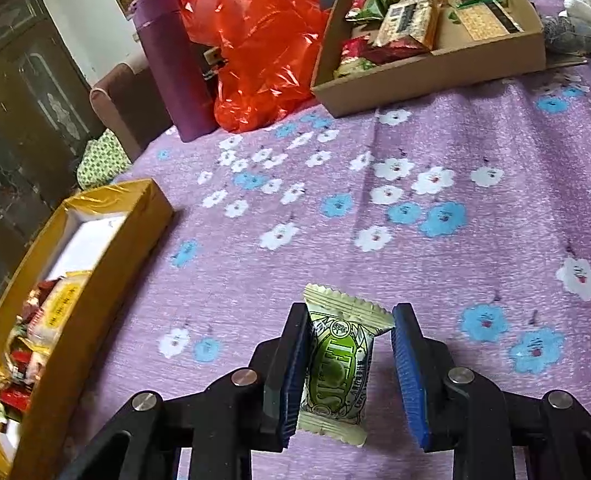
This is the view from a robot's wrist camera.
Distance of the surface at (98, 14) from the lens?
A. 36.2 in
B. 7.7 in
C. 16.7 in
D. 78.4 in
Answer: D.
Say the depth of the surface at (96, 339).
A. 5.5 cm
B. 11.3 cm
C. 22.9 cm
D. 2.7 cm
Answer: C.
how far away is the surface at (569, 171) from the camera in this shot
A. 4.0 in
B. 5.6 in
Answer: B.
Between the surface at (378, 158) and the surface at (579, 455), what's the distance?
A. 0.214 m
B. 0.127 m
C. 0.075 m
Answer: A.
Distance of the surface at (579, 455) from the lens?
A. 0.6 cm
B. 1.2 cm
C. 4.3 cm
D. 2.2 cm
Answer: C.
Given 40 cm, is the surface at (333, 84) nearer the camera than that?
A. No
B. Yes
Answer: B.
